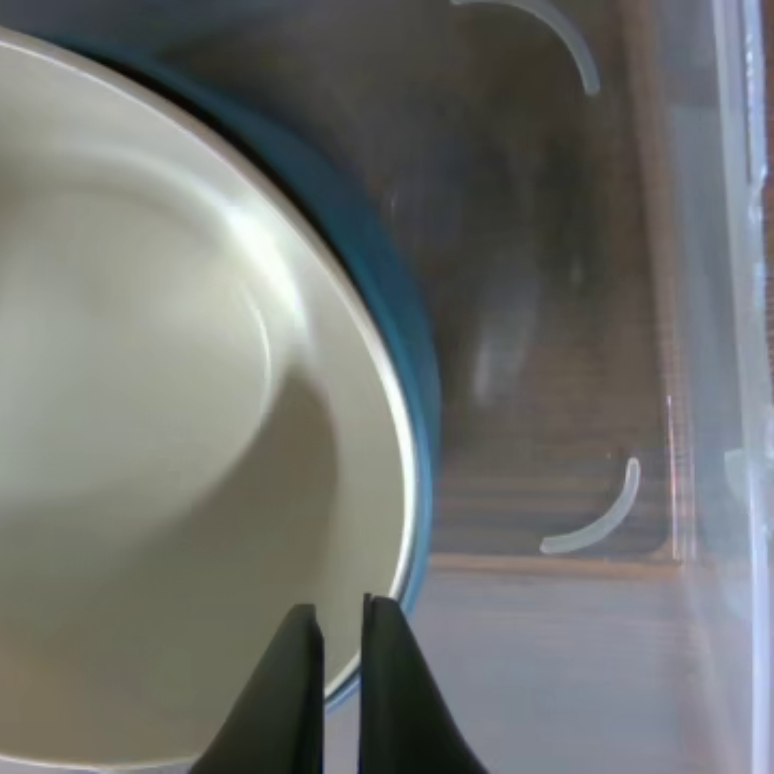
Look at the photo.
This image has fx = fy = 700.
Question: aligned with the container at column 540, row 127 within 2in? Reply YES or NO.
Answer: NO

Question: If I'm looking through this camera, how far away is the container at column 540, row 127?
Answer: About 6.3in

